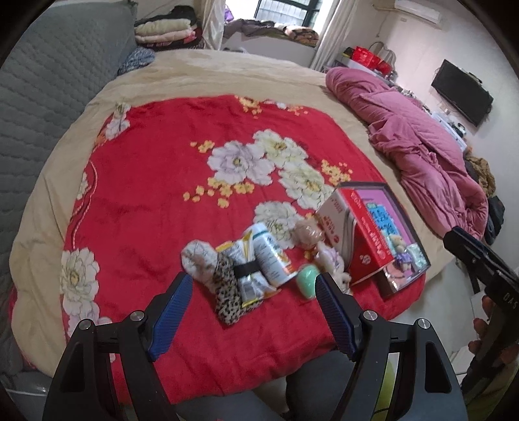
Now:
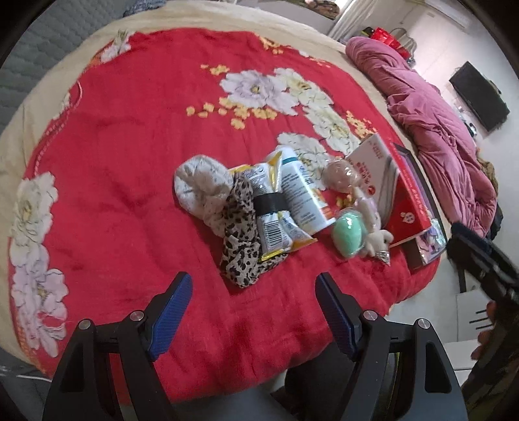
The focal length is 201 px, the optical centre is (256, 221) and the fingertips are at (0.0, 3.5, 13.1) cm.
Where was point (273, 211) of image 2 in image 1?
[248, 274]
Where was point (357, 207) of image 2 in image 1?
[319, 258]
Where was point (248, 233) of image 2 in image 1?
[230, 292]
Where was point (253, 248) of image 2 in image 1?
[235, 300]
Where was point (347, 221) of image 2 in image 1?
[306, 273]
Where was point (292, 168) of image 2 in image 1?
[262, 239]
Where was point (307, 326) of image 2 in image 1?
[279, 348]
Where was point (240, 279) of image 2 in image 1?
[227, 320]
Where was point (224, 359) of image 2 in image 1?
[221, 370]
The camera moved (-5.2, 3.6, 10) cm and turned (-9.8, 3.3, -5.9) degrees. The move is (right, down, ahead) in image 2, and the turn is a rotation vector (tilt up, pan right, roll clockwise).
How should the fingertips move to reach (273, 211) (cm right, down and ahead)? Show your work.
Same point in image 1: (248, 274)
Lens distortion: small
Corrected for the turn = (248, 274) rotated by (9.8, -3.3, 5.9) degrees = (233, 237)
Shift in x = 233 − 273 = -40 px
Pixels from centre = 233 − 256 = -23 px
Depth = (focal length × move right − pixels from centre × move ahead) / shift = (201 × (-5.2) − (-23) × 10) / (-40) = (-1045.2 − (-230)) / (-40) = -815.2 / (-40) = 20.4 cm
Right of the camera = (x − centre x) × depth / focal length = (273 − 256) × 20.4 / 201 = 1.7 cm
Down from the camera = (y − centre y) × depth / focal length = (211 − 221) × 20.4 / 201 = -1.0 cm
Offset = (right, down, depth) − fingertips = (1.7, -1.0, 20.4) − (0.0, 3.5, 13.1) = (1.7, -4.5, 7.3) cm
Is that point where the fingertips would close? no
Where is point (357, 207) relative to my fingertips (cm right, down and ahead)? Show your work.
Same point in image 1: (319, 258)
Lens distortion: too large to triangulate
Estimated depth ≈ 24.5 cm
Right of the camera ≈ 13.7 cm
Down from the camera ≈ -2.0 cm
Offset = (right, down, depth) − fingertips = (13.7, -2.0, 24.5) − (0.0, 3.5, 13.1) = (13.7, -5.5, 11.4) cm
Is that point where the fingertips would close? no
